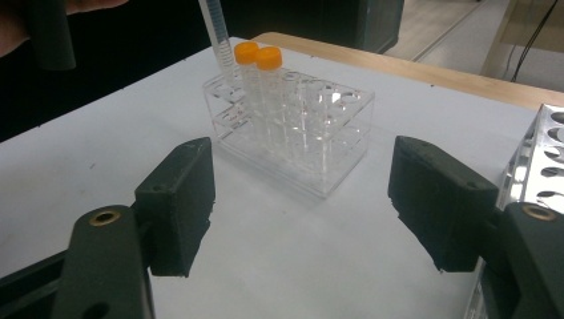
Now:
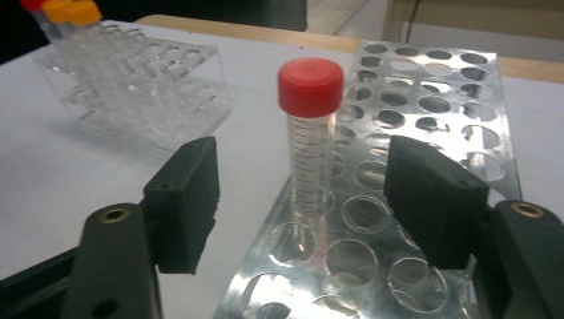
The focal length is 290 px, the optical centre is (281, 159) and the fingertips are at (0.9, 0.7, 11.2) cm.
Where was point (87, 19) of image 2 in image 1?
[273, 65]
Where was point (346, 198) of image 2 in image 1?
out of view
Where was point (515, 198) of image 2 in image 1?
out of view
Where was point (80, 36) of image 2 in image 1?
[258, 77]
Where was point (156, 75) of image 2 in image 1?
[322, 120]
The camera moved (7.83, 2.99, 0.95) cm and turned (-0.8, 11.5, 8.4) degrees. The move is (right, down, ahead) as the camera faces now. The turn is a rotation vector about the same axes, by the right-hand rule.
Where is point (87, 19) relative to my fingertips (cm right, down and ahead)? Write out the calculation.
Same point in image 1: (273, 65)
Lens distortion: small
Without the rotation = (273, 65) rotated by (0.8, -11.5, -8.4) degrees = (199, 64)
Disparity in x = 199 - 87 = 112 px
Pixels from centre = 199 - 281 = -82 px
Depth = (focal length * move right - pixels from centre * move ahead) / disparity = (290 * 7.83 - (-82) * 0.95) / 112 = (2270.7 - (-77.9)) / 112 = 2348.6 / 112 = 21.0 cm
Right of the camera ~ -14.2 cm
Down from the camera ~ -10.3 cm
Offset = (right, down, depth) - fingertips = (-14.2, -10.3, 21.0) - (0.9, 0.7, 11.2) = (-15.1, -11.0, 9.8) cm
Would closing now pinch that exact spot? no
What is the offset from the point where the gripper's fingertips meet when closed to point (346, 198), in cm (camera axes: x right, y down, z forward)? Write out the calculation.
Same point in image 1: out of view, so can't triangulate
Estimated depth ~ 13.0 cm
Right of the camera = (x - centre x) * depth / focal length = (346 - 281) * 13.0 / 290 = 2.9 cm
Down from the camera = (y - centre y) * depth / focal length = (198 - 159) * 13.0 / 290 = 1.7 cm
Offset = (right, down, depth) - fingertips = (2.9, 1.7, 13.0) - (0.9, 0.7, 11.2) = (2.0, 1.0, 1.8) cm
Would closing now pinch that exact spot? maybe
